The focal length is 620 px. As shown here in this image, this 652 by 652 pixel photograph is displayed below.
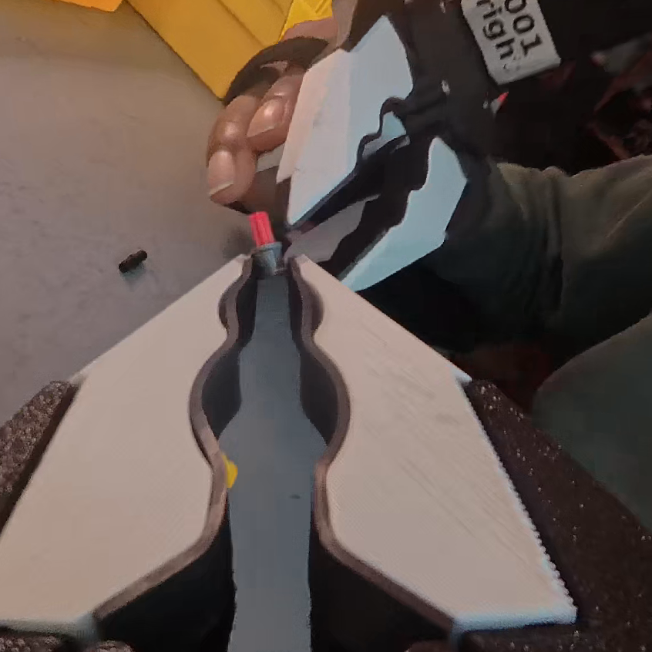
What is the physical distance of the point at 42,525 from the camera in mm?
71

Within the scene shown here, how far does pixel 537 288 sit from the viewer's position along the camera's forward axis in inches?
17.21

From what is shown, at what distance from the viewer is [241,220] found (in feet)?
1.133

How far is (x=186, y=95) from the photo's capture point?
0.405 meters

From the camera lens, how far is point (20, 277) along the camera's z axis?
21.2 cm

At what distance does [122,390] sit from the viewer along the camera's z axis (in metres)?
0.093

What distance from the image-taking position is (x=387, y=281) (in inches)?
14.67
